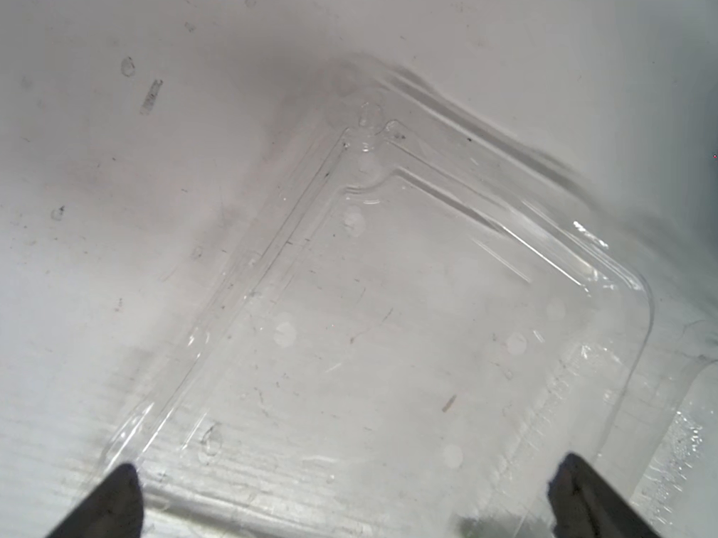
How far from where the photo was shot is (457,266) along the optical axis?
0.193 meters

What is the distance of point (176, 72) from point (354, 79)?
6.1cm

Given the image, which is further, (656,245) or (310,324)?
(656,245)

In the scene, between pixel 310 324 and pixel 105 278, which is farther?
pixel 310 324

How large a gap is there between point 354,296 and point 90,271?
0.295 feet

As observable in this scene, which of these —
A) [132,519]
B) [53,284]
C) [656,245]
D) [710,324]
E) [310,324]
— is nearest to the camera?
[132,519]

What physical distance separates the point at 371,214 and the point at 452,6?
8.0 cm

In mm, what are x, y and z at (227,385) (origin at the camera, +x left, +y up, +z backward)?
(46, -37, -171)

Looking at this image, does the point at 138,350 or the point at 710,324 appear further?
the point at 710,324

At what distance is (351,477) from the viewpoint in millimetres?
194

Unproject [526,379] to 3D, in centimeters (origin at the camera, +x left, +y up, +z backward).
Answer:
(-7.2, -4.3, -21.4)

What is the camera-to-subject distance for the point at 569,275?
21.3 centimetres

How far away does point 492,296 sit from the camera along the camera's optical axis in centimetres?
20.1

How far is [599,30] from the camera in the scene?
197mm

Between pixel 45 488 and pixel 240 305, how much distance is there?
81 mm

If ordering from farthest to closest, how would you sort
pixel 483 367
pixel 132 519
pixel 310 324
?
1. pixel 483 367
2. pixel 310 324
3. pixel 132 519

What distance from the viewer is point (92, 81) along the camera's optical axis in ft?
0.457

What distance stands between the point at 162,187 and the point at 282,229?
0.138 ft

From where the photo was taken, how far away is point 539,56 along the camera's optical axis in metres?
0.190

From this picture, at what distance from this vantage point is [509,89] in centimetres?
18.8

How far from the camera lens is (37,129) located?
0.137m

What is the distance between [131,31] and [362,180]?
0.089 metres

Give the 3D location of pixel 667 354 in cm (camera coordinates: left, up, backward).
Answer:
(-14.7, -3.7, -24.0)
